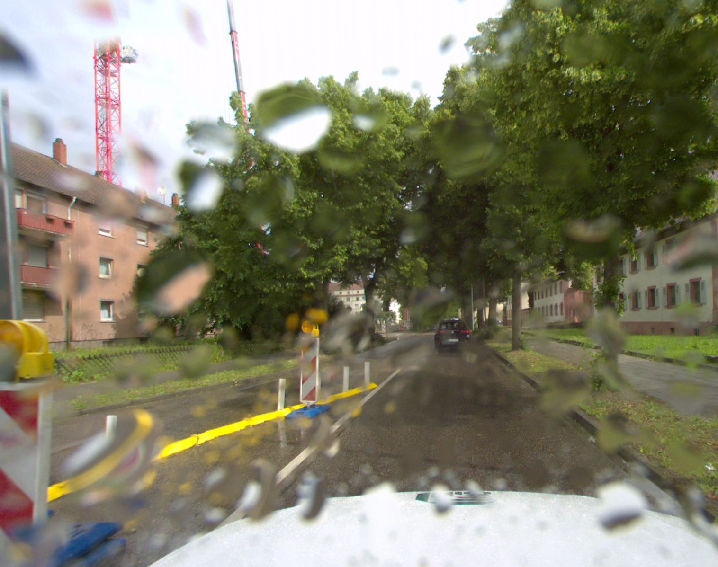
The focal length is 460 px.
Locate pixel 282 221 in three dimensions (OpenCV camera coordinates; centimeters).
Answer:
(-284, -239, 1966)

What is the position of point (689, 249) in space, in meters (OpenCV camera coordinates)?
(20.67, -2.24, 25.55)

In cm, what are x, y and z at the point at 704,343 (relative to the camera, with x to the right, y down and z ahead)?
(1243, 208, 1440)

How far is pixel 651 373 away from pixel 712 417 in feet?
15.7

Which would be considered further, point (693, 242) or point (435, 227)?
point (435, 227)

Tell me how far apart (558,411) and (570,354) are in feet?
29.8

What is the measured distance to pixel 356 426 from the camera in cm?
753

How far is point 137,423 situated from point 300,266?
1730cm

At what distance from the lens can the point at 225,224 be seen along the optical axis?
72.5ft

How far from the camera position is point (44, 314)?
94.3 feet

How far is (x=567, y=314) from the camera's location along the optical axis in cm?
5621

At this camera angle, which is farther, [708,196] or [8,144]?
[708,196]

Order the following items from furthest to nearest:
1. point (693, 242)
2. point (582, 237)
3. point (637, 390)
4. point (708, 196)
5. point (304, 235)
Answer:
1. point (693, 242)
2. point (304, 235)
3. point (582, 237)
4. point (637, 390)
5. point (708, 196)

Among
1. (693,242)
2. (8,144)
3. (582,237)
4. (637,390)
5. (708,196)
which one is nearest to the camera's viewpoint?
(8,144)

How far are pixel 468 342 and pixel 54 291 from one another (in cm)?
2319

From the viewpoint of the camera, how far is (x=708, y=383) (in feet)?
24.8

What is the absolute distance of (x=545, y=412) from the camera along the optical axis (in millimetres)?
6715

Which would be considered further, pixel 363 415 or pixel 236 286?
pixel 236 286

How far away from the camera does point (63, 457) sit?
2447 millimetres

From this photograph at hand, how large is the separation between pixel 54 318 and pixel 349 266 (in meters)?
18.8

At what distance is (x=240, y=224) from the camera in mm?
21045

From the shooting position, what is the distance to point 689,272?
25617mm

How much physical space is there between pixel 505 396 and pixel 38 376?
7.31 m
